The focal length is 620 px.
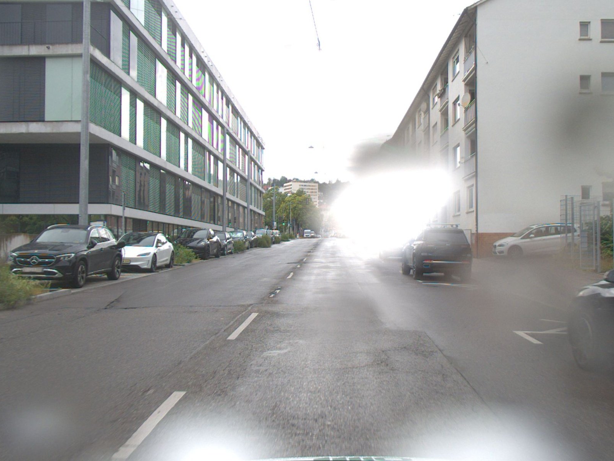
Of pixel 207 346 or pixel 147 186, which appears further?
pixel 147 186

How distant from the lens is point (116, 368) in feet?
25.5

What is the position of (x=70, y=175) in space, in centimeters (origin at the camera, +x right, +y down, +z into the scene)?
(-1260, -277, 3351)

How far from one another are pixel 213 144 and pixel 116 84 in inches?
1101

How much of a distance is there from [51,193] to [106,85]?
6.22 meters

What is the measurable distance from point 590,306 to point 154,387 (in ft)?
16.6

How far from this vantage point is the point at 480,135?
32422 millimetres

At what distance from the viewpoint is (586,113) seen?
32.2 m

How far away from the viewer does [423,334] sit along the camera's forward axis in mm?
10190

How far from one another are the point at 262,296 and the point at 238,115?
64983 millimetres

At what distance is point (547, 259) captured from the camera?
2974 cm

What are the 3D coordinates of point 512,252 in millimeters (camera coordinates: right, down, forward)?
(10167, 1022, 30314)

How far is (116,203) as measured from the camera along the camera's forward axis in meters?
34.5

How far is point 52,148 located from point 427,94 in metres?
28.1

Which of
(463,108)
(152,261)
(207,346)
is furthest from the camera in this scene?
(463,108)

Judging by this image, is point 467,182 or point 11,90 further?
point 467,182

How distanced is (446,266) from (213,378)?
47.8ft

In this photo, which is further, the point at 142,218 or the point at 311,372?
the point at 142,218

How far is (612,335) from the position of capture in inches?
261

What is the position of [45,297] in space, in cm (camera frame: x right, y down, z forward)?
(-620, 151, 1495)

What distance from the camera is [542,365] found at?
797 cm

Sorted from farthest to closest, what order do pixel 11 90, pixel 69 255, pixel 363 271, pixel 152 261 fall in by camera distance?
pixel 11 90
pixel 363 271
pixel 152 261
pixel 69 255

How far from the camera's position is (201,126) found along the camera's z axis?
5676 centimetres
